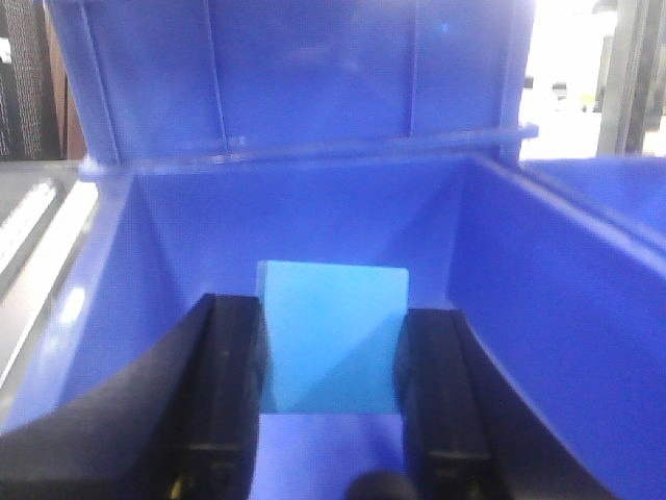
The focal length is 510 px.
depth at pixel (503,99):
528 mm
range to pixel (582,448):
372 mm
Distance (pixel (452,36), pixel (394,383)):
449 mm
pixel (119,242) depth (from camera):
348 mm
